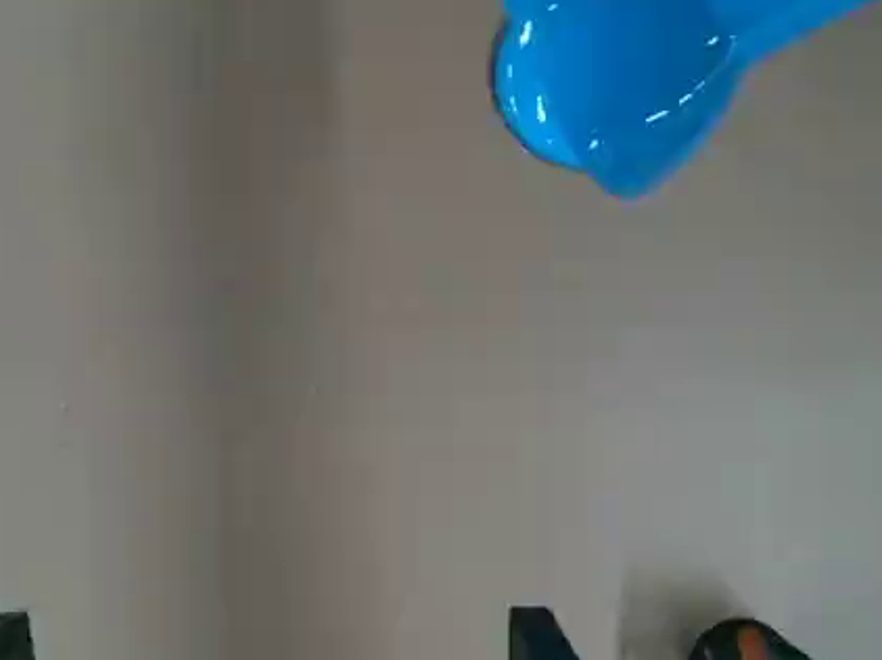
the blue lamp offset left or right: 11.9 cm right
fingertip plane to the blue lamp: 15.0 cm
